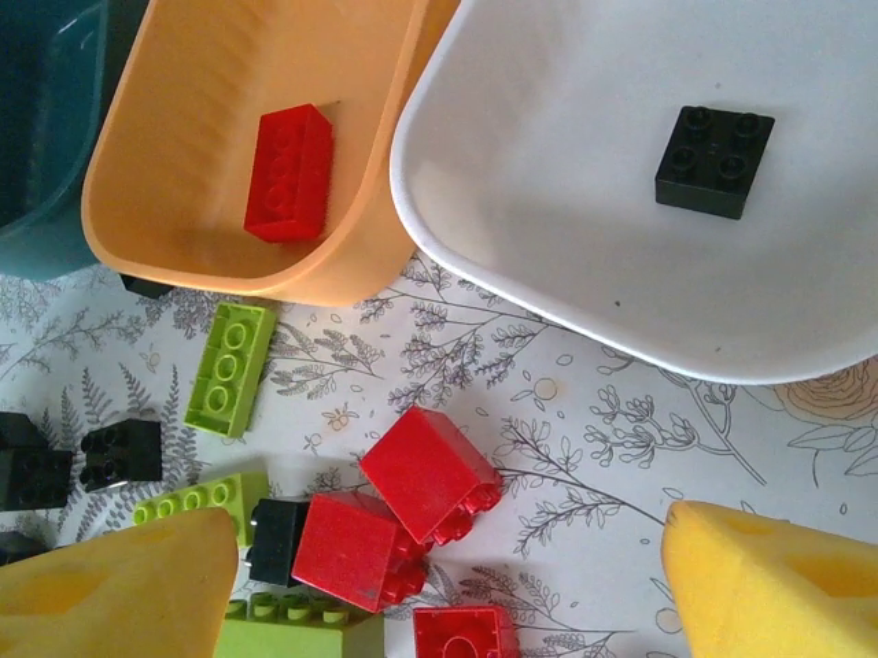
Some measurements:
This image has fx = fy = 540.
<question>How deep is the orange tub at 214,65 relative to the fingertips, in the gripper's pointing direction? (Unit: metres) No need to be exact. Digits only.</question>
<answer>0.26</answer>
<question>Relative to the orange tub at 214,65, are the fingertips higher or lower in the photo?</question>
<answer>lower</answer>
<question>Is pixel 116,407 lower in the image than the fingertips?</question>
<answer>no</answer>
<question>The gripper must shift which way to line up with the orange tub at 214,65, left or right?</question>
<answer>left</answer>
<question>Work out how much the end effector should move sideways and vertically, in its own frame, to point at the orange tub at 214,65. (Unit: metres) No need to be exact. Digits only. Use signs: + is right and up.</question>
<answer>-0.13, 0.08</answer>
